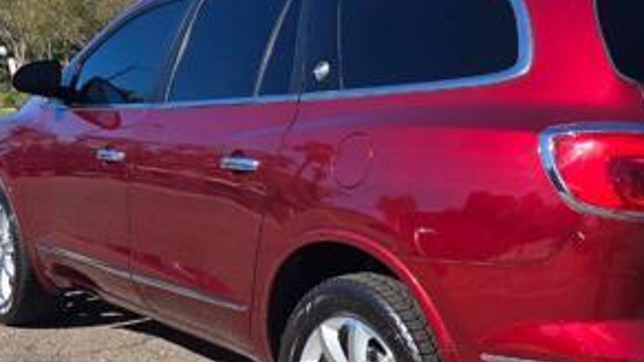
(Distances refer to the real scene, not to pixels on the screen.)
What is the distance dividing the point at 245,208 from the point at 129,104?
120 centimetres

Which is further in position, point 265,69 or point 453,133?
point 265,69

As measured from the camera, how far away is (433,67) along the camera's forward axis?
3.07 metres

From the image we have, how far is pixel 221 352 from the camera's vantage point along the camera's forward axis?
207 inches

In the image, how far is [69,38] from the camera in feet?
122

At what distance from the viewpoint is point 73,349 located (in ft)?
17.4

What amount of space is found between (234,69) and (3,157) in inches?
85.2

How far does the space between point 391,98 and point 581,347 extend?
3.42ft

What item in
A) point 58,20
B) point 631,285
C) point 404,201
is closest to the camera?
point 631,285

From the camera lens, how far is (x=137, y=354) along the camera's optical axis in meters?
5.22

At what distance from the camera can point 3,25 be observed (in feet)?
127

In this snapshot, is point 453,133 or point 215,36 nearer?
point 453,133

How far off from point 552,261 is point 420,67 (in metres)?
0.88

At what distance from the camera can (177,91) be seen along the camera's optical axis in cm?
424

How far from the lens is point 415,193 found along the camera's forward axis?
9.31 feet

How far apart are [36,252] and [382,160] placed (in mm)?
2872

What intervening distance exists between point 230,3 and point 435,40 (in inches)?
50.8

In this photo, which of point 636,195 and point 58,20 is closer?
point 636,195

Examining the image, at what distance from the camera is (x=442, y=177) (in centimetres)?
277

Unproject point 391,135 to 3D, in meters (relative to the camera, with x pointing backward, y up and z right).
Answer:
(-2.99, 0.13, 0.21)

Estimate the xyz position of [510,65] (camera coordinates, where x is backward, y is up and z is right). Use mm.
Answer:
(-2828, 330, 536)

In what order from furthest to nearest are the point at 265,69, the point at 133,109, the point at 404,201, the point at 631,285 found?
the point at 133,109 → the point at 265,69 → the point at 404,201 → the point at 631,285

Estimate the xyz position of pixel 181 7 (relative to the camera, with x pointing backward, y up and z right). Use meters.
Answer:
(-4.48, 0.74, -0.59)
